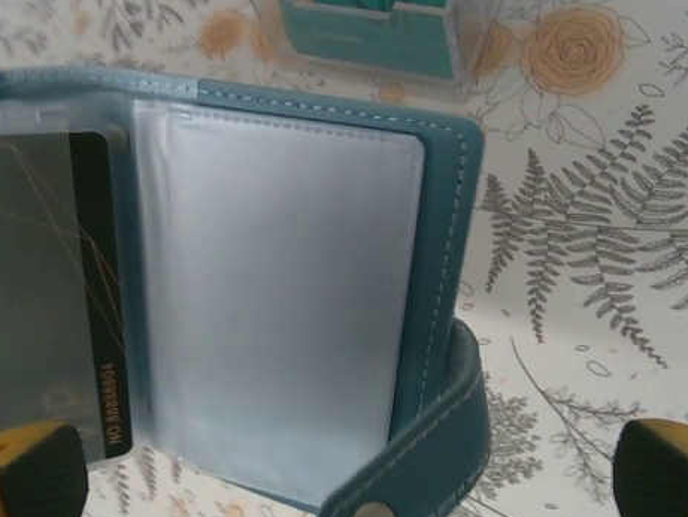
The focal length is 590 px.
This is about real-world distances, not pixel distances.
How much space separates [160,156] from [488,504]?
18.5 centimetres

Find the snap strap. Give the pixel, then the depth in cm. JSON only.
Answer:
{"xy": [421, 477], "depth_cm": 11.0}

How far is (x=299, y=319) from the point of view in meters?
0.127

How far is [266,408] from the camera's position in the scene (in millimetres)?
138

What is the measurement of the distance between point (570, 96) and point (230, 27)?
189 millimetres

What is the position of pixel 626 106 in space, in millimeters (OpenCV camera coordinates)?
(112, -60, 229)

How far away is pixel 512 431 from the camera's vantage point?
0.754 ft

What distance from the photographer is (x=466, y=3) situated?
0.749 ft

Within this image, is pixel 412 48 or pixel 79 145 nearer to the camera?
pixel 79 145

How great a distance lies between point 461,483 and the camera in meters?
0.119

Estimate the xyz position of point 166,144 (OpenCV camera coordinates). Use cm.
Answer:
(-3.6, -2.3, 12.0)

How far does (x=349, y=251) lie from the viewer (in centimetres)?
11.8

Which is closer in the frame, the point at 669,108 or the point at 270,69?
the point at 669,108

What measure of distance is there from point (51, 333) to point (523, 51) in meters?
0.215

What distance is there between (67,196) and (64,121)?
15mm

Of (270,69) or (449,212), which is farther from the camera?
(270,69)

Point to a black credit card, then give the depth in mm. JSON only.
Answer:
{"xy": [93, 296], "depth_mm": 129}

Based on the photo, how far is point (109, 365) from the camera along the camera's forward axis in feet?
0.451

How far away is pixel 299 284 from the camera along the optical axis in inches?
4.87
